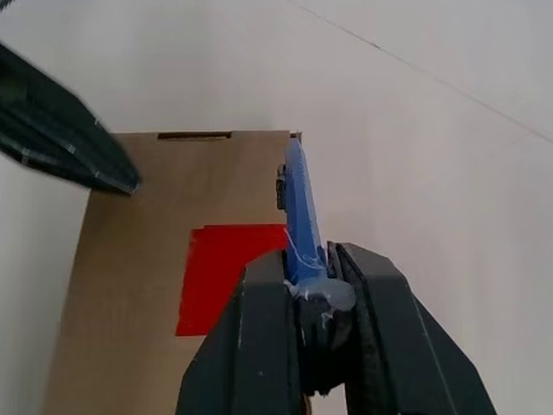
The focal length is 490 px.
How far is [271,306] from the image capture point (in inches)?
2.79

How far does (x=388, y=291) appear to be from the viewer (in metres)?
0.074

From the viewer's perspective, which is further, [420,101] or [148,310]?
[420,101]

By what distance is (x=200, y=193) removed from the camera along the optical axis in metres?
0.189

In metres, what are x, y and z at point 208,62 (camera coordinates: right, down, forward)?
(-0.045, -0.096, 0.322)

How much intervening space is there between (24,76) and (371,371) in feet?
0.526

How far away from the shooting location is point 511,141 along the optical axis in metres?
0.277

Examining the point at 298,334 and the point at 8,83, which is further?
the point at 8,83

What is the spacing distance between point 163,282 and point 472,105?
0.218 m

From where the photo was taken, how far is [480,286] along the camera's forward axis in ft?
0.766

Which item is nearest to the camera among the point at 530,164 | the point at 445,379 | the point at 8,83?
the point at 445,379

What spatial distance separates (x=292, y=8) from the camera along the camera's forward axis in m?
0.344

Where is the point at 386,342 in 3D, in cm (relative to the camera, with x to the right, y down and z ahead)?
(1.5, 1.8, 6.3)

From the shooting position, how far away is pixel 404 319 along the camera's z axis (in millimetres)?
68

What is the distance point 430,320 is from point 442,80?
26.6cm

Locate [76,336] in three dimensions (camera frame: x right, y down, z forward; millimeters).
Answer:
(-69, 45, 166)

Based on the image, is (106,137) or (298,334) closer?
(298,334)

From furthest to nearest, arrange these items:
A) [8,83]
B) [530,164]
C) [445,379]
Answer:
[530,164], [8,83], [445,379]

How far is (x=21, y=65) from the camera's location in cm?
17.1

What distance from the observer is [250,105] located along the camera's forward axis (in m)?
0.302

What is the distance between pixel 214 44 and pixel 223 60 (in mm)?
17

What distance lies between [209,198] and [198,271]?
0.030 meters

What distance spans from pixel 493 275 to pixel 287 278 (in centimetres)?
18.9
